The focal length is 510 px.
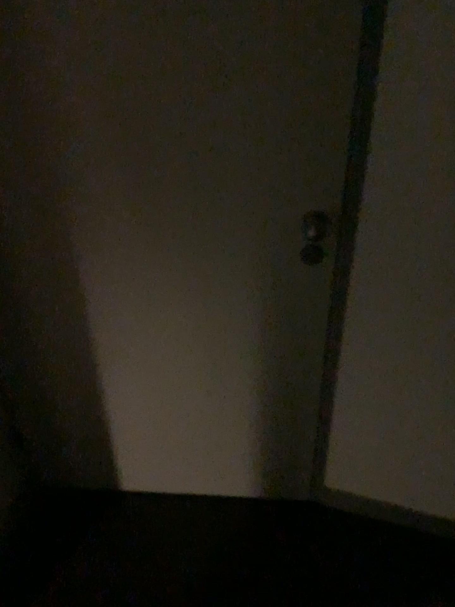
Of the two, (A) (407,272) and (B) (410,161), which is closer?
(B) (410,161)

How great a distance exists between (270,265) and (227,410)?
0.51 metres

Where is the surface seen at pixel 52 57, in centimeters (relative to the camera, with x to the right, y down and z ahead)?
(-35, -48, 102)

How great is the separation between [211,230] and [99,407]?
27.6 inches

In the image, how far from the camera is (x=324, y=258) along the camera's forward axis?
4.00 feet

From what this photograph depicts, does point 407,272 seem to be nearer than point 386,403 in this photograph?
Yes

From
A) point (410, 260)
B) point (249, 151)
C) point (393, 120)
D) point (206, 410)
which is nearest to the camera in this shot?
point (393, 120)

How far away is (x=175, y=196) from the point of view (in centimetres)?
116

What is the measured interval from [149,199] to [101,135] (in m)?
0.17

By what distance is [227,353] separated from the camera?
140 cm

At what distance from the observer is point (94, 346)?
1422 mm

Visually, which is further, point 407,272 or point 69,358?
point 69,358

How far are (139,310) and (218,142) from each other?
49 centimetres

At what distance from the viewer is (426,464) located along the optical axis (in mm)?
1482

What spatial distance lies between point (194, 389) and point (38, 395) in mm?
483

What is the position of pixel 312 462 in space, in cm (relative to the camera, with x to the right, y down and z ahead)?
(27, 52, 162)

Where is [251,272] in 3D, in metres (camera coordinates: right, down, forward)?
(0.06, -0.06, 1.25)

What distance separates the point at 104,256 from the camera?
4.13 feet

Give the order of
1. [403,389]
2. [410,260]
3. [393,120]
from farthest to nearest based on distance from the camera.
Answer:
1. [403,389]
2. [410,260]
3. [393,120]

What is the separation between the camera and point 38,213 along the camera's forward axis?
1213 millimetres

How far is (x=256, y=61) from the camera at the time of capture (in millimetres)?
992

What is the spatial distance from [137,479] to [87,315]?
0.67 m

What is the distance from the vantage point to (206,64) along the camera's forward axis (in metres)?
1.00
